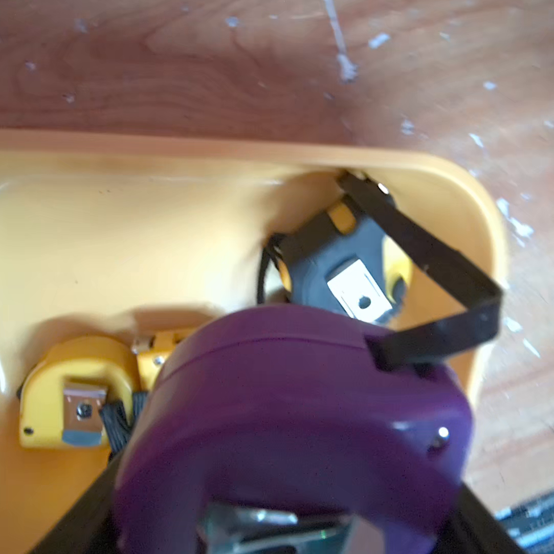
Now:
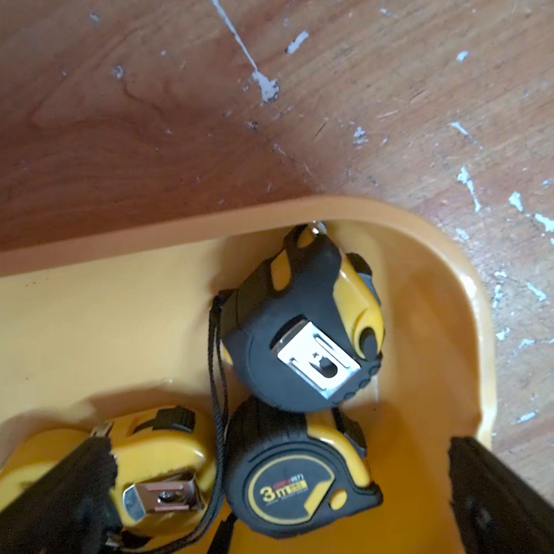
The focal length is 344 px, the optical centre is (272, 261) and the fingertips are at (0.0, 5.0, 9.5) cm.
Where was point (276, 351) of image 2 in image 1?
[327, 282]
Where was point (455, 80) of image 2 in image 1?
[481, 102]
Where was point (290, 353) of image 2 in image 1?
[338, 286]
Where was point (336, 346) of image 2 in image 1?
[377, 286]
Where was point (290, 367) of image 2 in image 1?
[336, 297]
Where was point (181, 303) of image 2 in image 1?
[238, 236]
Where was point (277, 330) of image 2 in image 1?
[334, 264]
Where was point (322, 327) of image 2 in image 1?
[370, 269]
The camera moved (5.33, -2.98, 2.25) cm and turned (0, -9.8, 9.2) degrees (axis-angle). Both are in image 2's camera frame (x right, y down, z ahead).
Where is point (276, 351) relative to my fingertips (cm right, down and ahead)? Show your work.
Same point in image 1: (327, 282)
Lens distortion: small
Without the rotation = (327, 282) rotated by (0, 9.8, -9.2) degrees = (392, 269)
Parallax in x = 392 − 276 = 116 px
Pixels from centre = 392 − 272 = 120 px
Depth = (focal length × move right − pixels from centre × move ahead) ÷ parallax = (344 × 5.33 − 120 × 2.25) ÷ 116 = (1833.52 − 270) ÷ 116 = 1563.52 ÷ 116 = 13.5 cm
Right of the camera ≈ 0.2 cm
Down from the camera ≈ 3.3 cm
From the fingertips = (right, down, depth) − fingertips = (0.2, 3.3, 13.5) − (0.0, 5.0, 9.5) = (0.2, -1.7, 4.0) cm
Is that point where the fingertips would close? no
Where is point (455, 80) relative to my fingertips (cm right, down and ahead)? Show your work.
Same point in image 1: (481, 102)
Lens distortion: small
Without the rotation = (481, 102) rotated by (0, 9.8, -9.2) degrees = (538, 42)
Parallax in x = 538 − 455 = 83 px
Pixels from centre = 538 − 272 = 266 px
Depth = (focal length × move right − pixels from centre × move ahead) ÷ parallax = (344 × 5.33 − 266 × 2.25) ÷ 83 = (1833.52 − 598.5) ÷ 83 = 1235.02 ÷ 83 = 14.9 cm
Right of the camera ≈ 8.0 cm
Down from the camera ≈ -7.3 cm
From the fingertips = (right, down, depth) − fingertips = (8.0, -7.3, 14.9) − (0.0, 5.0, 9.5) = (8.0, -12.3, 5.4) cm
Is that point where the fingertips would close? no
